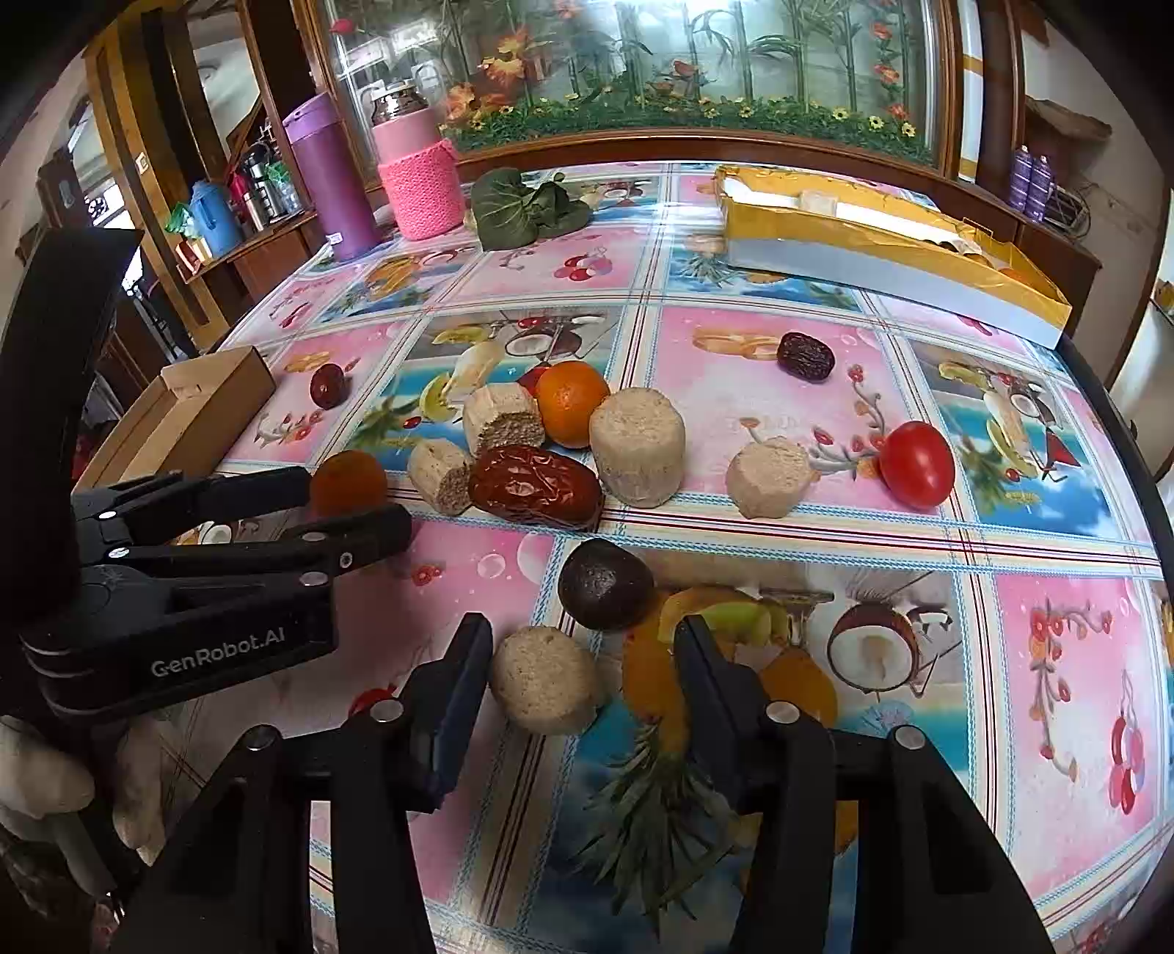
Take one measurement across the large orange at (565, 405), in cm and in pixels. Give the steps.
Actual size ≈ 3.1 cm
Opposite edges: (552, 439), (583, 362)
Size in pixels = √((583 − 552)² + (439 − 362)²) = 83 px
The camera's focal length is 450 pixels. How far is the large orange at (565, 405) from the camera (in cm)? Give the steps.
Distance from the camera = focal length × actual size ÷ size in pixels = 450 × 3.1 ÷ 83 = 16.8 cm
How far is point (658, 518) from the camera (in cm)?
15.2
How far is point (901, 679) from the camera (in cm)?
10.4
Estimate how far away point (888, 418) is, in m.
0.164
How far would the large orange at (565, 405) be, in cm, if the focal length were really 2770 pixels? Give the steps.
Distance from the camera = focal length × actual size ÷ size in pixels = 2770 × 3.1 ÷ 83 = 103.5 cm
